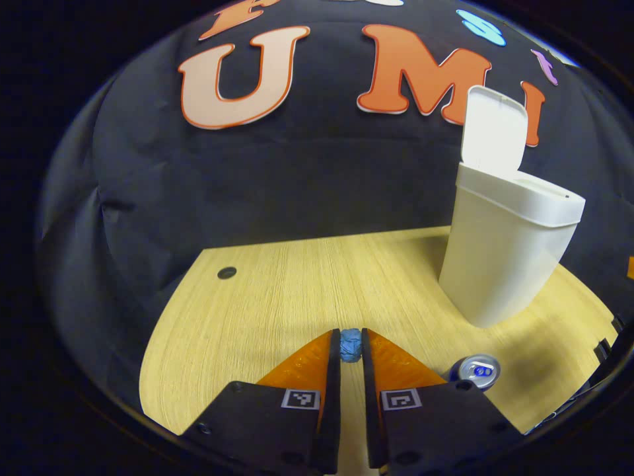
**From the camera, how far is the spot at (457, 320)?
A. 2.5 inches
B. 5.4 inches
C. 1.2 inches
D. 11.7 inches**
D

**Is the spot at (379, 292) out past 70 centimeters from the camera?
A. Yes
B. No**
B

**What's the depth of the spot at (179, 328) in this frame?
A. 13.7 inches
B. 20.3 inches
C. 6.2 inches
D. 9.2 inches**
A

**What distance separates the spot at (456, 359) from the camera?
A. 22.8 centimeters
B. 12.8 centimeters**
A

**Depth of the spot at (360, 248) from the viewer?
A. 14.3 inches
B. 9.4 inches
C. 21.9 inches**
C

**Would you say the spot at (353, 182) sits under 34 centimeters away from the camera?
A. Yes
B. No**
B

